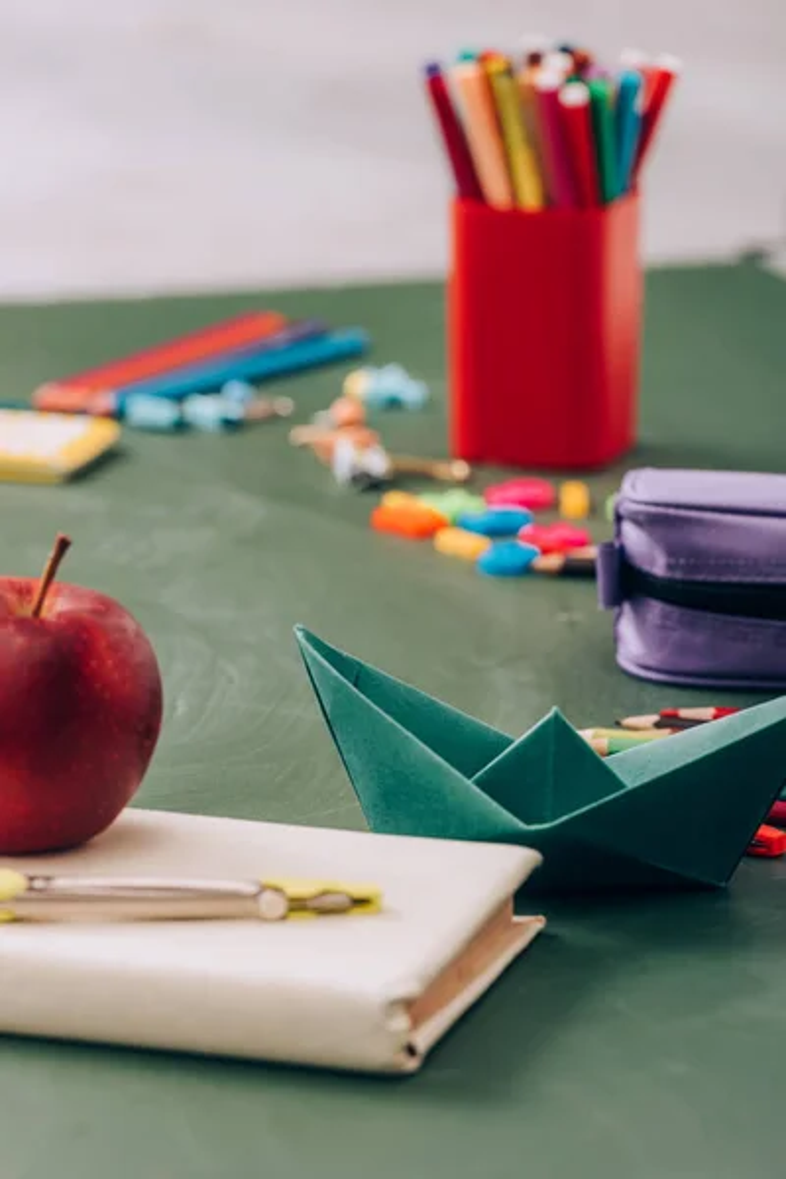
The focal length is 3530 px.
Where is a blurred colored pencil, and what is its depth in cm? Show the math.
Position in the image: (515, 136)
Opposite edges: (496, 59), (533, 207)
Size in the image = √((533 − 496)² + (207 − 59)²) = 153 px
True size ≈ 5.6 cm
Distance = focal length × true size ÷ size in the image = 3530 × 5.6 ÷ 153 = 129.2 cm
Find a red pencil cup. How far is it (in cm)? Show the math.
Position in the image: (545, 335)
Opposite edges: (539, 466), (549, 209)
Size in the image = √((549 − 539)² + (466 − 209)²) = 257 px
True size ≈ 9.6 cm
Distance = focal length × true size ÷ size in the image = 3530 × 9.6 ÷ 257 = 131.9 cm
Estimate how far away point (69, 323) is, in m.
1.524
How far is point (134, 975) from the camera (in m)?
0.899
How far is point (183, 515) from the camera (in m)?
1.273
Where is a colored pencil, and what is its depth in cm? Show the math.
Position in the image: (254, 366)
Opposite edges: (105, 411), (366, 338)
Size in the image = √((366 − 105)² + (411 − 338)²) = 271 px
True size ≈ 11.1 cm
Distance = focal length × true size ÷ size in the image = 3530 × 11.1 ÷ 271 = 144.6 cm
